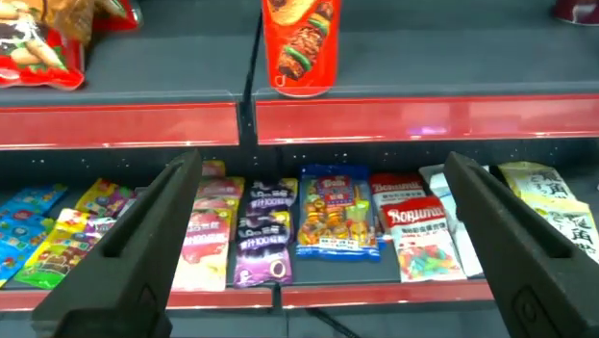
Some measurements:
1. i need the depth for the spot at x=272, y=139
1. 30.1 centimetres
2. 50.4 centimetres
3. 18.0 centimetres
1. 30.1 centimetres
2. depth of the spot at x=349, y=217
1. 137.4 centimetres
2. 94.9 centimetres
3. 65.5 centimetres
3. 65.5 centimetres
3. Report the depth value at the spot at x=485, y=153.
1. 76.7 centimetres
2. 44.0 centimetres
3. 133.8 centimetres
1. 76.7 centimetres
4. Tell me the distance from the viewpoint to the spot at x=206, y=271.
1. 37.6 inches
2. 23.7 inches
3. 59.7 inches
2. 23.7 inches
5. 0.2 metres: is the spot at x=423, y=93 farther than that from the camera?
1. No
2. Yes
2. Yes
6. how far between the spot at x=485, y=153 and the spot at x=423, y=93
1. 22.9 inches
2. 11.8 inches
1. 22.9 inches
